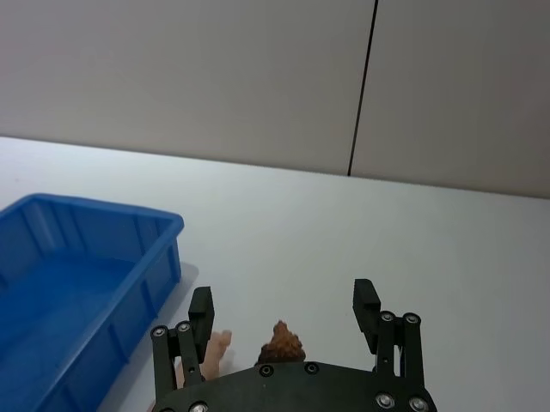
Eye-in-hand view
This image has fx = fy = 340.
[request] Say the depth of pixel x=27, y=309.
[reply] About 32.0 centimeters
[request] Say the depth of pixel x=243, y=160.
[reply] About 59.1 centimeters
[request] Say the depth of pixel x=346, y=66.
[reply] About 47.5 centimeters
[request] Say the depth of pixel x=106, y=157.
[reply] About 58.6 centimeters
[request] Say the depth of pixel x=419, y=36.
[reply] About 43.7 centimeters
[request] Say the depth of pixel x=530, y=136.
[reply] About 47.0 centimeters
